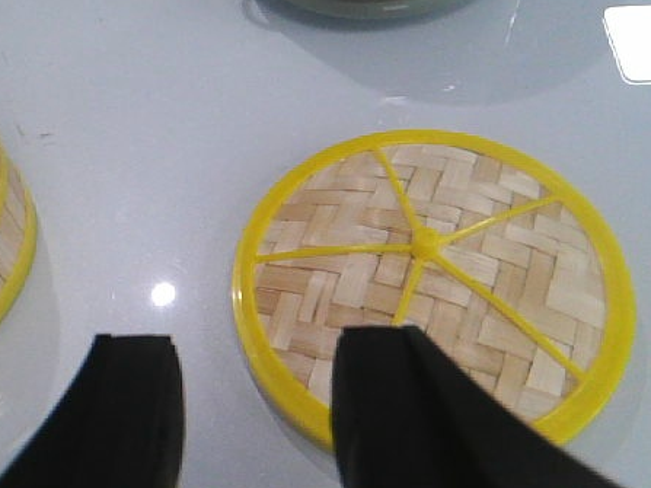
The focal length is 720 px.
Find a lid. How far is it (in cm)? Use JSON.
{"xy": [444, 233], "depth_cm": 39.8}
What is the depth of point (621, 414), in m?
0.37
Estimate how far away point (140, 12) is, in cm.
61.5
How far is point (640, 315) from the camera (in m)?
0.40
